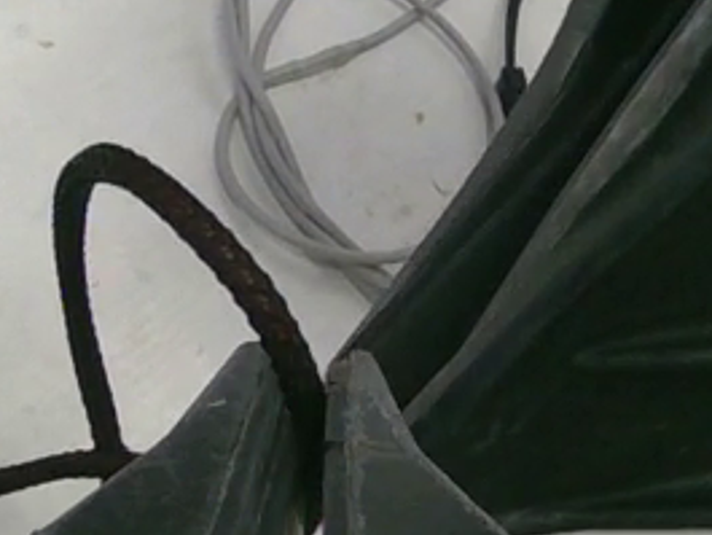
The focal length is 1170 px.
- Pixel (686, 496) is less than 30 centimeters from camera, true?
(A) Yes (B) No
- A
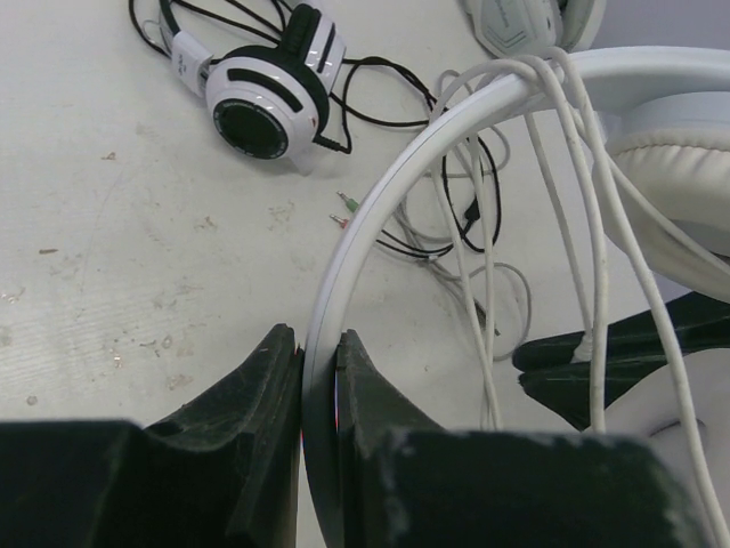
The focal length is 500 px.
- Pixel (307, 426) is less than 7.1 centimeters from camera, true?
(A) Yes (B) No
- B
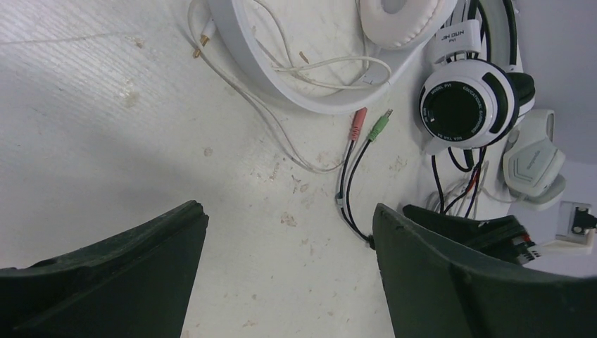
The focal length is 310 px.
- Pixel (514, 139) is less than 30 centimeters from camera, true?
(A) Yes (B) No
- B
